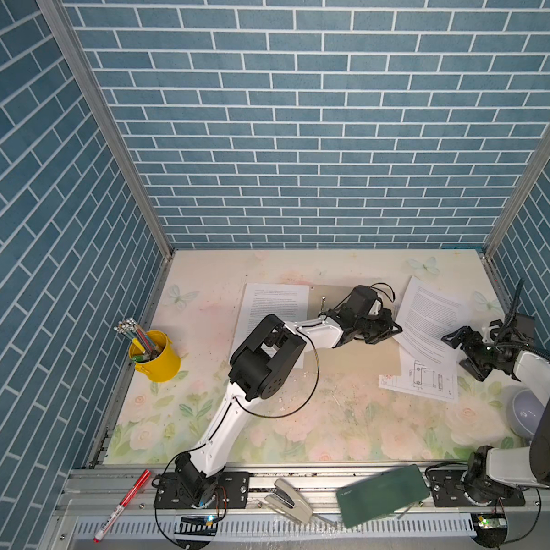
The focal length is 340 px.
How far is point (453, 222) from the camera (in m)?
1.188
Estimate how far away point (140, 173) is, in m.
1.035
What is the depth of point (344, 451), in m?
0.809
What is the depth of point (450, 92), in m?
0.861
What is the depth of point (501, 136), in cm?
95.7
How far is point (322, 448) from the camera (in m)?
0.810
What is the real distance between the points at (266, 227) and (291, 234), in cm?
9.2
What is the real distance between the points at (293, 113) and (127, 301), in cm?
73.0
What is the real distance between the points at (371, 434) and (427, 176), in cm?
76.4
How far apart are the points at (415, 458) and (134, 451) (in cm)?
67.2
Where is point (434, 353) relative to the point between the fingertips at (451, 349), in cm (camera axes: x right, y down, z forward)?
-2.6, 2.2, 5.7
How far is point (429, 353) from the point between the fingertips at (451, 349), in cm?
7.4
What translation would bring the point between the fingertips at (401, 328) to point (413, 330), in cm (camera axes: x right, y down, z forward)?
5.3, 1.3, 6.0
